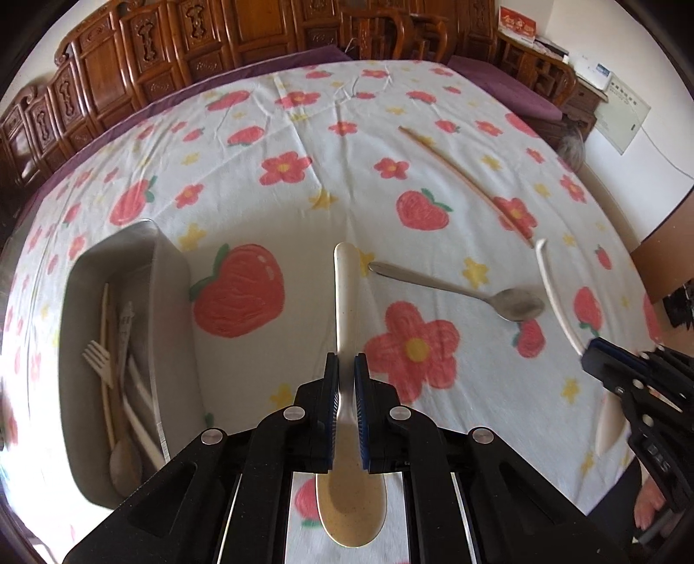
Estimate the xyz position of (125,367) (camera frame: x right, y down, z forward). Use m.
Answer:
(-0.188, 0.061, 0.162)

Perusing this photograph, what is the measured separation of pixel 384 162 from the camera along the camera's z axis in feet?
0.82

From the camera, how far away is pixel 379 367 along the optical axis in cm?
17.0

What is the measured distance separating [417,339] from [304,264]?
10.0 cm

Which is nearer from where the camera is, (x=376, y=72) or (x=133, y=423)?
(x=133, y=423)

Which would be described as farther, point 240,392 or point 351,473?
point 240,392

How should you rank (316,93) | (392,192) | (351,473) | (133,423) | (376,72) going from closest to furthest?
(351,473)
(133,423)
(392,192)
(316,93)
(376,72)

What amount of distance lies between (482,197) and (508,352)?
6.19 inches

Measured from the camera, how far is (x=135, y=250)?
17.7cm

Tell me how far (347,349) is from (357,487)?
0.221 feet

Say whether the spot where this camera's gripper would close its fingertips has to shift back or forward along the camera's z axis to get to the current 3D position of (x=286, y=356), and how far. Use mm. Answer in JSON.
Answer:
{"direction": "forward", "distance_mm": 42}

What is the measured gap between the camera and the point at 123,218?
23.2cm

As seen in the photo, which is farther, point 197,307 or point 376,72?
point 376,72

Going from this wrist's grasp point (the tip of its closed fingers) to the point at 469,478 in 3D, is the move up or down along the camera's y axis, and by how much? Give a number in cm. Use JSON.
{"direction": "down", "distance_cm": 1.7}

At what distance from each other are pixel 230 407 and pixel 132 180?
34.6 centimetres

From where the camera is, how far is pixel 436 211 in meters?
0.22

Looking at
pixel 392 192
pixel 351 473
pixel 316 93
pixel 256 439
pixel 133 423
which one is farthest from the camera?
pixel 316 93

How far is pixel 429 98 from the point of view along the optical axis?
0.33 m

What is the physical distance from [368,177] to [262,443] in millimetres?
239

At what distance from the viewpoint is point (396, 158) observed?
0.25 metres

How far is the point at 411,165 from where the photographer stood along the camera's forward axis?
249 mm

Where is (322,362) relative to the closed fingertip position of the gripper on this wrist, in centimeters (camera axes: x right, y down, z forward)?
(-1.6, 1.0, 4.1)

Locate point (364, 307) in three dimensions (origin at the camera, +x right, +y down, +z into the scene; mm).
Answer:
(13, 9, 187)

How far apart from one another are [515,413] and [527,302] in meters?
0.09

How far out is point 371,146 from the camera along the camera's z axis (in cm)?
26.2

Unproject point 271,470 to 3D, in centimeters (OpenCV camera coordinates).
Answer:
(-1.8, 4.3, 5.3)

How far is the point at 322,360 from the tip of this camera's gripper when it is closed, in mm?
45
